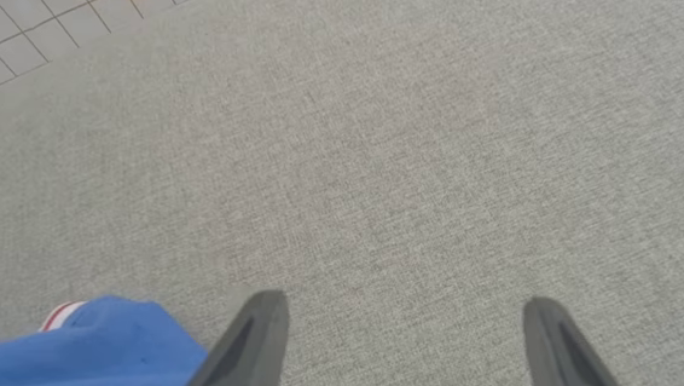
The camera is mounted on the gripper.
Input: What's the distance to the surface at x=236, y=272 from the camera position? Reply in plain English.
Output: Measured from the camera, the surface at x=236, y=272 is 21.4 cm away.
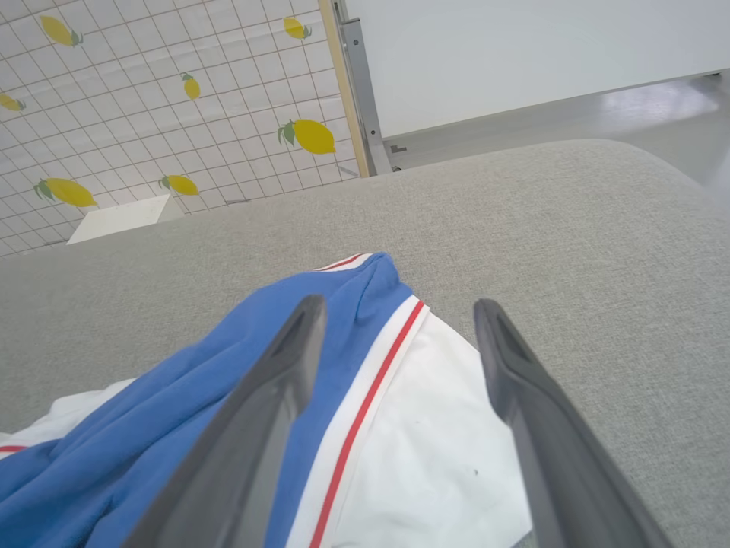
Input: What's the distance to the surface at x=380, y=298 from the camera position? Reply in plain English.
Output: Measured from the camera, the surface at x=380, y=298 is 24.0 cm away.
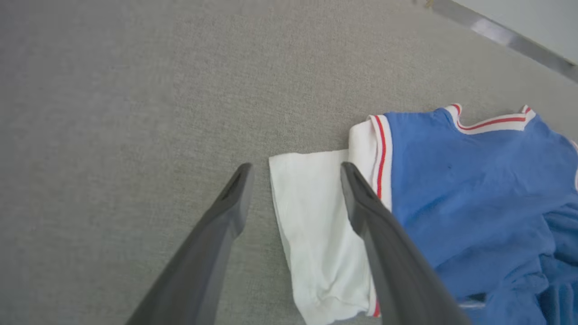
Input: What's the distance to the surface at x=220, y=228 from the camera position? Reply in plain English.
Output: Measured from the camera, the surface at x=220, y=228 is 7.3 cm away.
